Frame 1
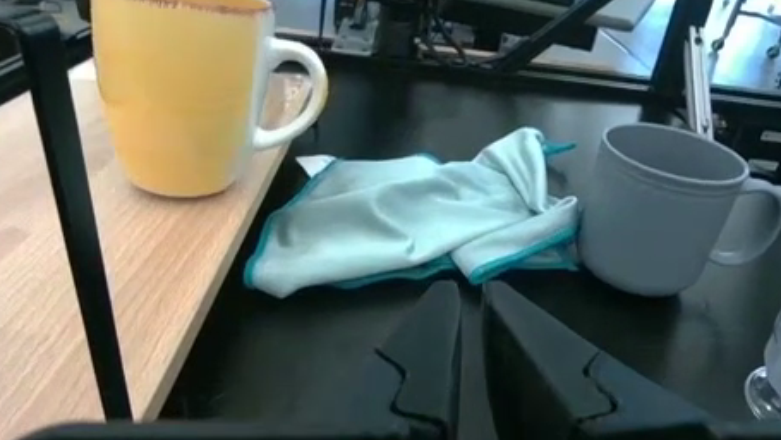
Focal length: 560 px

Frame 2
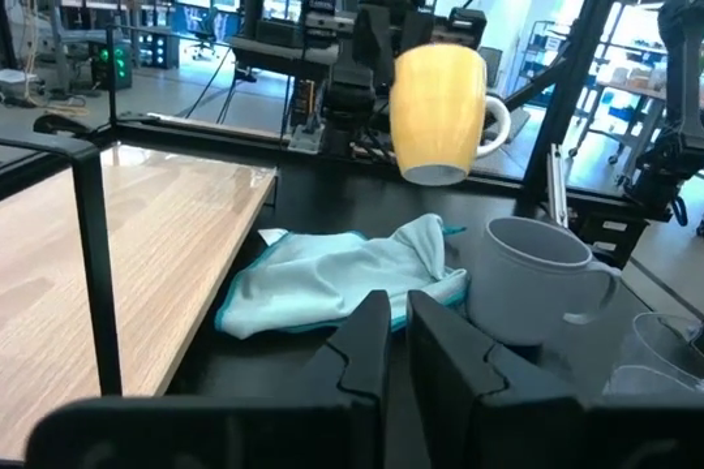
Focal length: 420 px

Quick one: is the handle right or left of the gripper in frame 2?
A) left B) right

B) right

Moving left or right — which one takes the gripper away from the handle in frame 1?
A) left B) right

A) left

